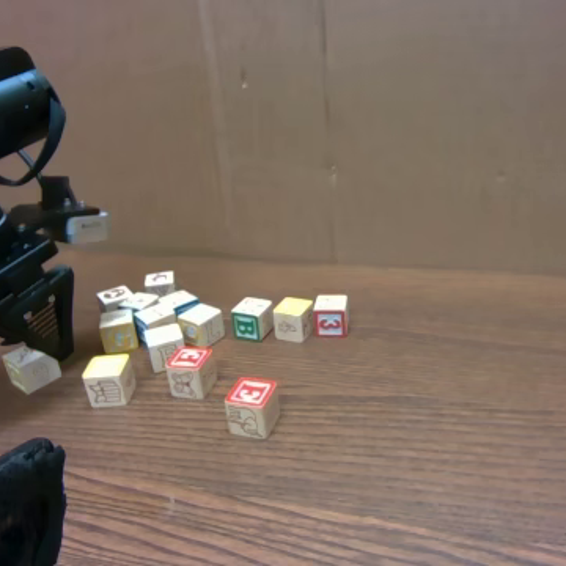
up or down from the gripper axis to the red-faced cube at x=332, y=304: down
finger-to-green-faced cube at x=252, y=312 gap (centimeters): 39.8
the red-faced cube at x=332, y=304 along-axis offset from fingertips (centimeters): 36.4
